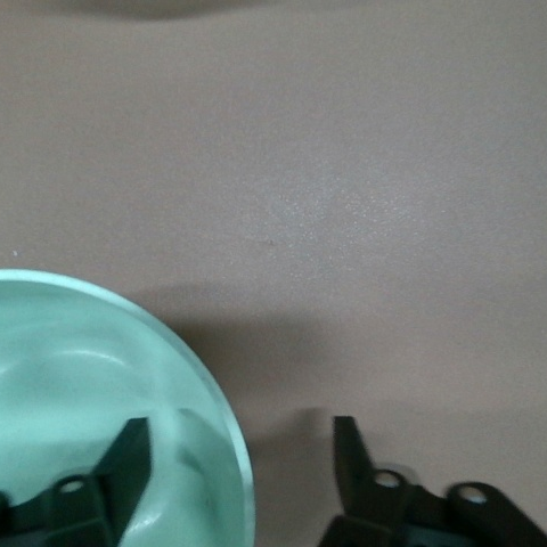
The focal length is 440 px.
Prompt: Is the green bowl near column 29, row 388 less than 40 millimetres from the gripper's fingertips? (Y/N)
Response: N

